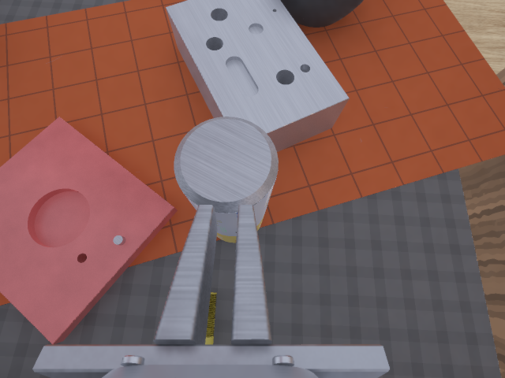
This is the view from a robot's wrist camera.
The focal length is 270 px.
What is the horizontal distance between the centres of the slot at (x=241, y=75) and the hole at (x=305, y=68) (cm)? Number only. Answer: 6.1
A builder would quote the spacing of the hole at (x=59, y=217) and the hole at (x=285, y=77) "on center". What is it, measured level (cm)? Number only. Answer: 24.0
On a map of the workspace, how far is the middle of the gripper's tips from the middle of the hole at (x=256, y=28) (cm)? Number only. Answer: 21.3
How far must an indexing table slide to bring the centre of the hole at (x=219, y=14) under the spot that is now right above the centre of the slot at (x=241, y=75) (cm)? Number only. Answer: 7.9
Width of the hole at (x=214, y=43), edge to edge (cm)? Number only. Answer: 1.7
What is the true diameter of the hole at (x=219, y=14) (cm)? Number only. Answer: 1.8
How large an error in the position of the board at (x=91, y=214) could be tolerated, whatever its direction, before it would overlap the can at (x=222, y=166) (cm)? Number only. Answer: 3.0
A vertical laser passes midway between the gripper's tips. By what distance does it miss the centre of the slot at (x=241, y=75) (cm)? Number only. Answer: 15.5
